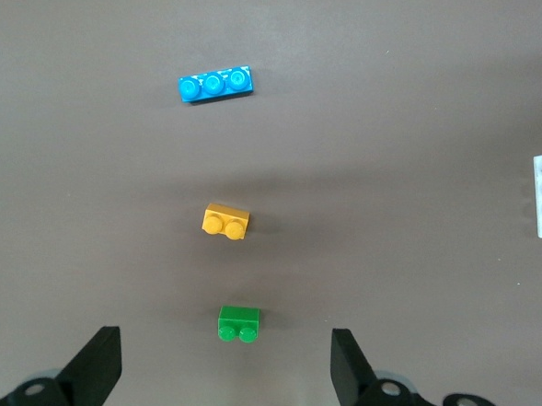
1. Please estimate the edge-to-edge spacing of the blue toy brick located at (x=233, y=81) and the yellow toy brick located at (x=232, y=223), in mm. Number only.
146
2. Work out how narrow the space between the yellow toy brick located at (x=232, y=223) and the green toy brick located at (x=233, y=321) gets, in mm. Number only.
134
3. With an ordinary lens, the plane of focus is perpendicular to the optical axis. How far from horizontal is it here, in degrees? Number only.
15
